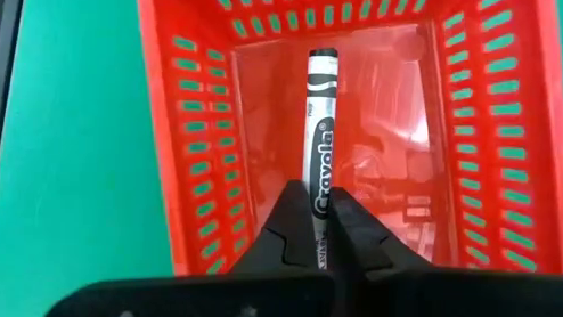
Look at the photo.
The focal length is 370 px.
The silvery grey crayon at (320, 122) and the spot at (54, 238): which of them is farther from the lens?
spot at (54, 238)
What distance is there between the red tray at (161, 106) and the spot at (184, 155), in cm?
1.8
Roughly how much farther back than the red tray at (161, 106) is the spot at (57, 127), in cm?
5.6
